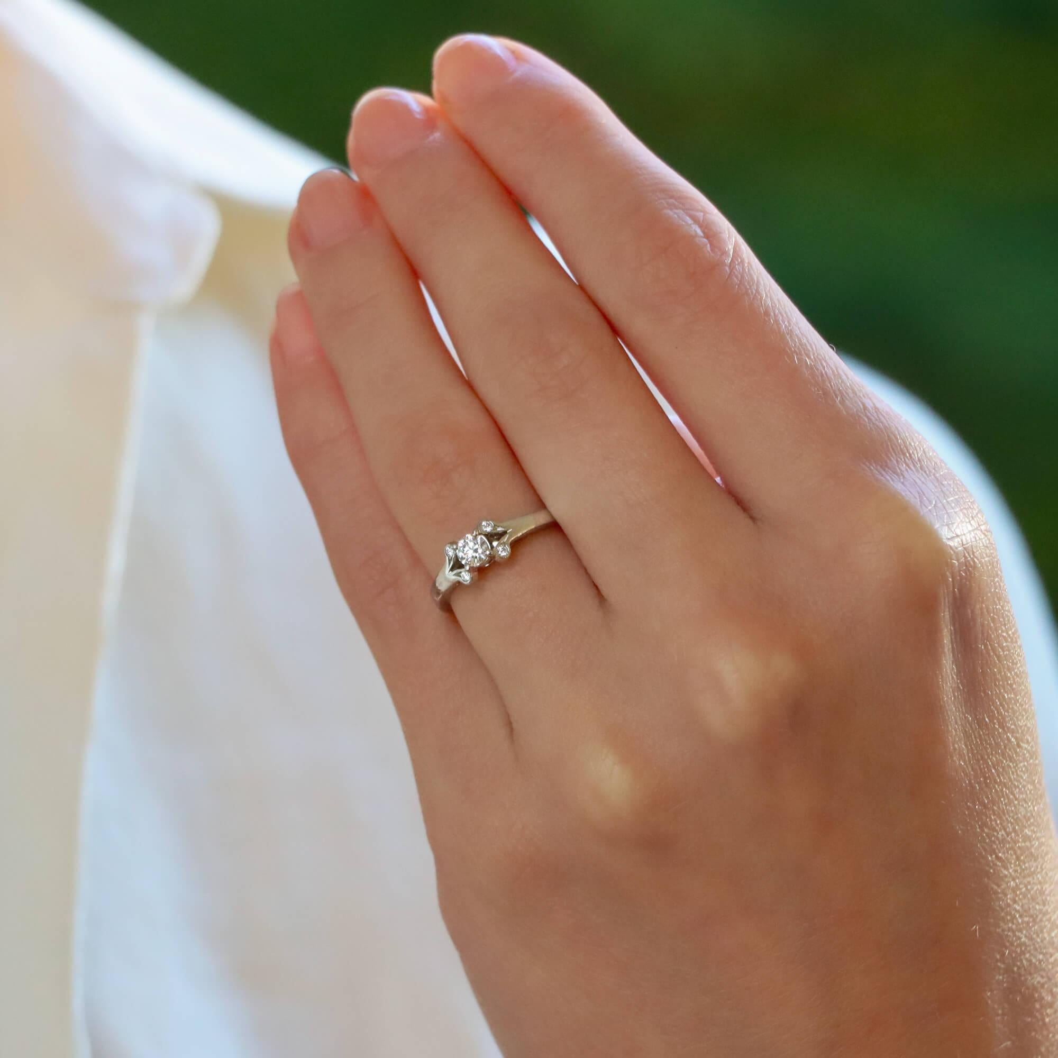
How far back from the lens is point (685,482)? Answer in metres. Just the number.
0.212
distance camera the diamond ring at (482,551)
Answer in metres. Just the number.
0.217
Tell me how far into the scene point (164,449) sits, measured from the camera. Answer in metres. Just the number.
0.276
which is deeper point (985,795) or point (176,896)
point (176,896)
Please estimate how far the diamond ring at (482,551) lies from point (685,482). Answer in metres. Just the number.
0.028
